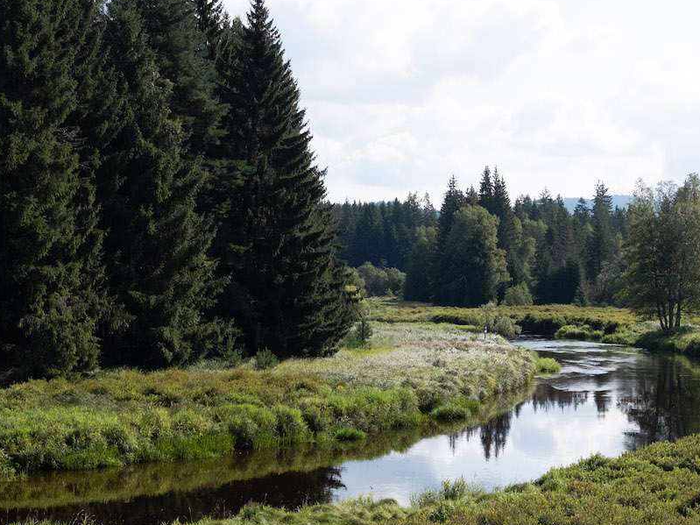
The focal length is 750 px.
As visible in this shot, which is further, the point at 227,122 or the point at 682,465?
the point at 227,122

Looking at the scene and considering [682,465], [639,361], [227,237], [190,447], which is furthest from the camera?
[639,361]

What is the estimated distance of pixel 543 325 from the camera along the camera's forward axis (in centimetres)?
7357

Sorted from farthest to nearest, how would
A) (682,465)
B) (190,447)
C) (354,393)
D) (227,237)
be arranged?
(227,237)
(354,393)
(190,447)
(682,465)

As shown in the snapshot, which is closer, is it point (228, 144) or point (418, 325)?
point (228, 144)

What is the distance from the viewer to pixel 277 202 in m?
36.4

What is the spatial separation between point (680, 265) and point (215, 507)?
50.6m

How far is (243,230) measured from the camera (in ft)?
119

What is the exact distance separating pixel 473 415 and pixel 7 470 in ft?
53.3

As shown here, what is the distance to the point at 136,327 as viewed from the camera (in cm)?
3007

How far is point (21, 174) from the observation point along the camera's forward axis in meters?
25.7

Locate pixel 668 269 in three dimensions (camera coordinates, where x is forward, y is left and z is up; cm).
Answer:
(5832, -2578, -60)

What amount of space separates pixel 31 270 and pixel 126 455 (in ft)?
25.4

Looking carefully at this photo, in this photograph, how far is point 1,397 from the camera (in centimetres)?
2235

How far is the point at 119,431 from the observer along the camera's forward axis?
69.4 ft

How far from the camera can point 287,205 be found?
3658 centimetres

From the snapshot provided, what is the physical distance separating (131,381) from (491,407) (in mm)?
13915

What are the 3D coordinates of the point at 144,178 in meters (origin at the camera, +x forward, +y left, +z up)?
(30.38, 8.11, 3.36)

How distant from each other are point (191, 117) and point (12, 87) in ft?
30.2

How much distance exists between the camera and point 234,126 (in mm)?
37364

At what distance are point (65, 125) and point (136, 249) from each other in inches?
211

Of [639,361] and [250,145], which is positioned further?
[639,361]

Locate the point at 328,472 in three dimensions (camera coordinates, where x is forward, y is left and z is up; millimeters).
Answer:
(20342, 526, -5597)
